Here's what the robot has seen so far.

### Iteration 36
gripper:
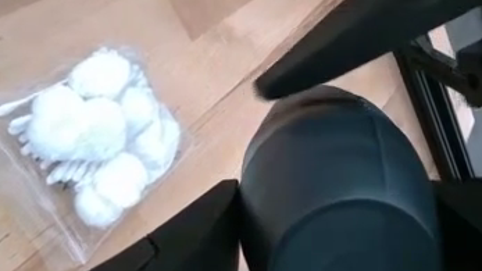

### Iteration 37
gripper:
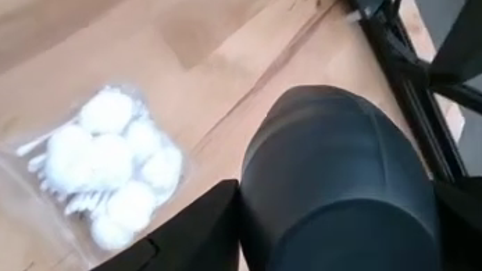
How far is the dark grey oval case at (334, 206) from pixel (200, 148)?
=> That's roughly 28.1 cm.
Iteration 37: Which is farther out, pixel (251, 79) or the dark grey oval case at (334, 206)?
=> Probably pixel (251, 79).
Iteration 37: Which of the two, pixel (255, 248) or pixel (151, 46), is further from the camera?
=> Farther: pixel (151, 46)
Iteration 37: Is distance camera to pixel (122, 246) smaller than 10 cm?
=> no
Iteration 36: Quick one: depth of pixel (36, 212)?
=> Pixel (36, 212) sits about 24.6 cm away.
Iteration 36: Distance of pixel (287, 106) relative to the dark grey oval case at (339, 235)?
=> approx 4.6 cm
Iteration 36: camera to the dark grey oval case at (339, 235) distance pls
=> The depth is 7.4 cm.
